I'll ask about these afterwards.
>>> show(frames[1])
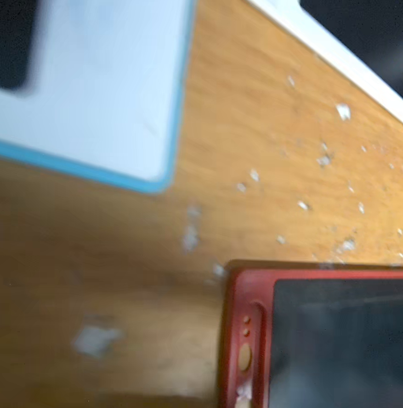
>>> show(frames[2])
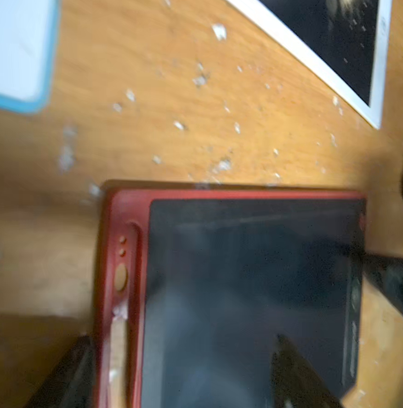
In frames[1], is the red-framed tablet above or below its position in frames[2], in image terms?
below
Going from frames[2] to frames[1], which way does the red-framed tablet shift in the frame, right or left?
right
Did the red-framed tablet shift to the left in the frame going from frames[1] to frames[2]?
yes
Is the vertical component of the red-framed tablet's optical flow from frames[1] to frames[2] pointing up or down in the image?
up
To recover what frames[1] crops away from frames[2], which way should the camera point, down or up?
down
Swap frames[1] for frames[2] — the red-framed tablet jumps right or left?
left
